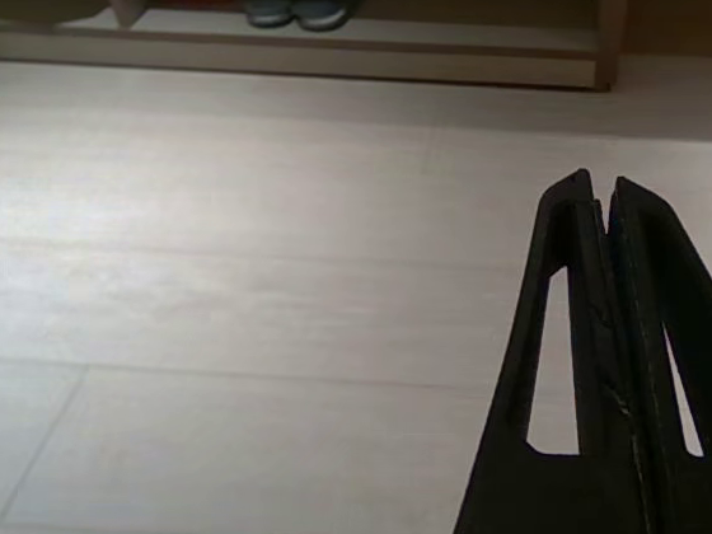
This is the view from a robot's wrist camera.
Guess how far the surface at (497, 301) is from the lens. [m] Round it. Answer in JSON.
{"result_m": 1.0}
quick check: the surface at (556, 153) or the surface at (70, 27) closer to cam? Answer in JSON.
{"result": "surface at (556, 153)"}
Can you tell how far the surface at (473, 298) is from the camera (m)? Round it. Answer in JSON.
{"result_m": 1.0}
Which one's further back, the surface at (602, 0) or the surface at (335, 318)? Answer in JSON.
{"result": "surface at (602, 0)"}
